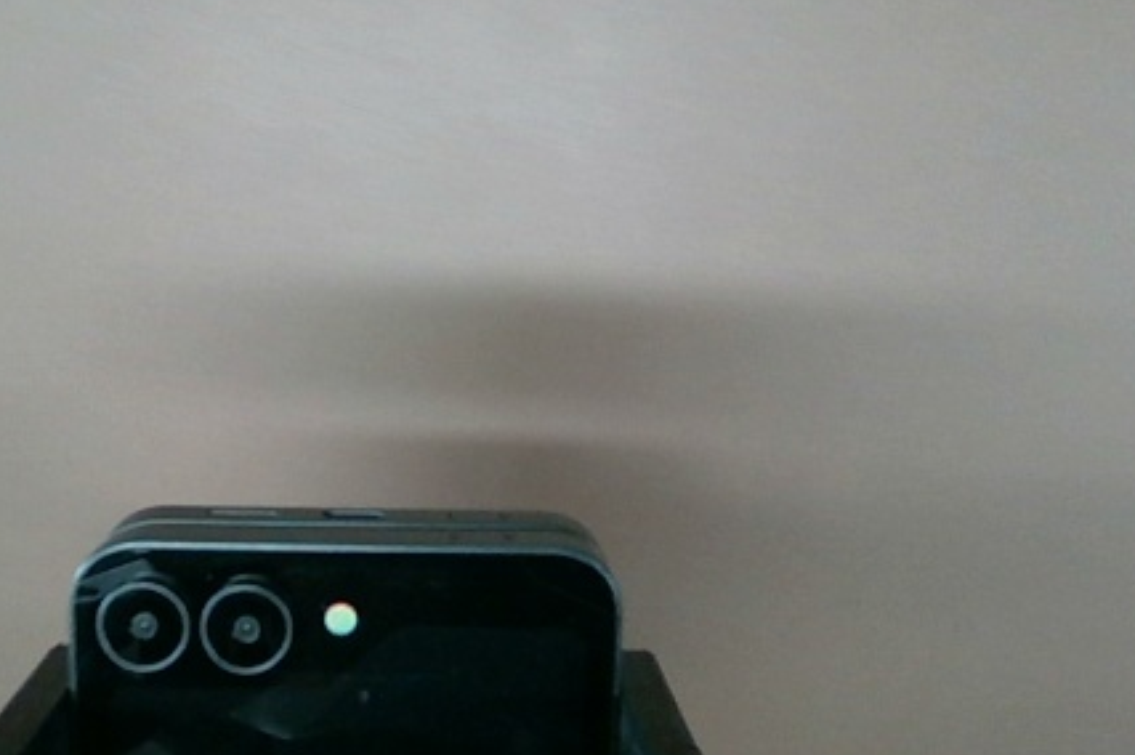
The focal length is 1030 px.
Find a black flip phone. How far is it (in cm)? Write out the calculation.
Pixel: (346, 711)
Edge pixels: (81, 716), (615, 716)
Apparent size = 615 - 81 = 534 px
Actual size: about 6.8 cm
Distance from the camera = focal length * actual size / apparent size = 1030 * 6.8 / 534 = 13.1 cm
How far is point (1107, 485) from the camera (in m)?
0.275
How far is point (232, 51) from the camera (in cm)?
28.5
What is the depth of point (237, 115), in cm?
28.7
